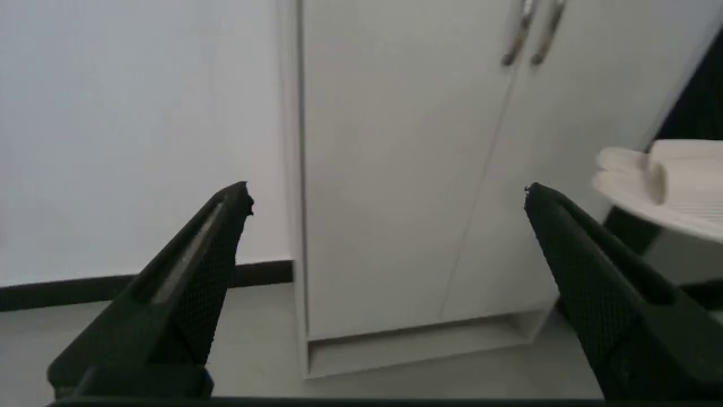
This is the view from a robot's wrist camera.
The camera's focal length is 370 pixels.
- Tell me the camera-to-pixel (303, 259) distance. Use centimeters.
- Approximately 50.6 centimeters
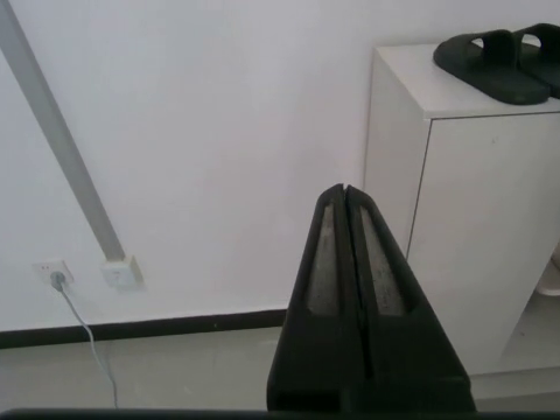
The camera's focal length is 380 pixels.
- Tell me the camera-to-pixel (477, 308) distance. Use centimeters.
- Approximately 64.4 centimeters
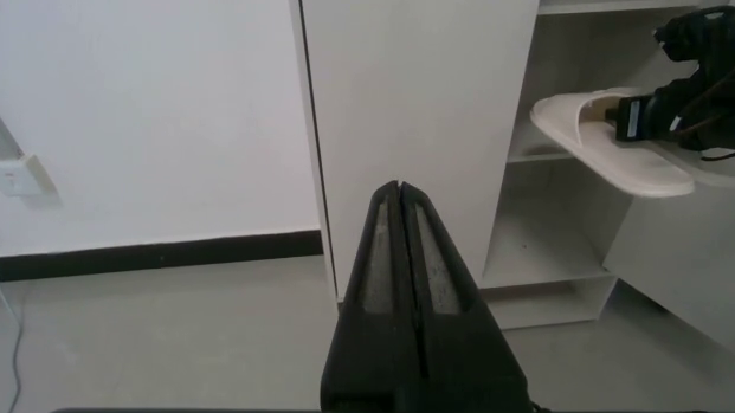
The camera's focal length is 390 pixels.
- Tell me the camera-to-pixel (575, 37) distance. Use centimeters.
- Approximately 68.1 centimeters
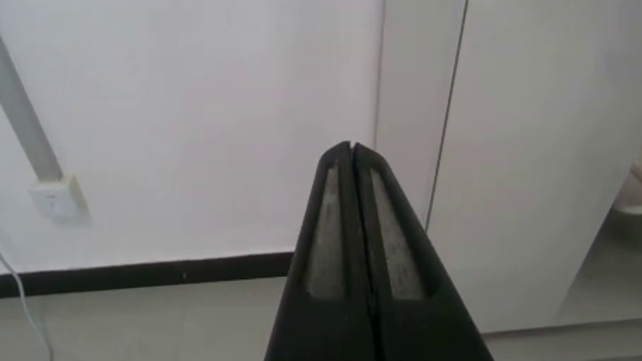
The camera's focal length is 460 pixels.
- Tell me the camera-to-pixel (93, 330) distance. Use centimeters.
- Approximately 88.9 centimeters
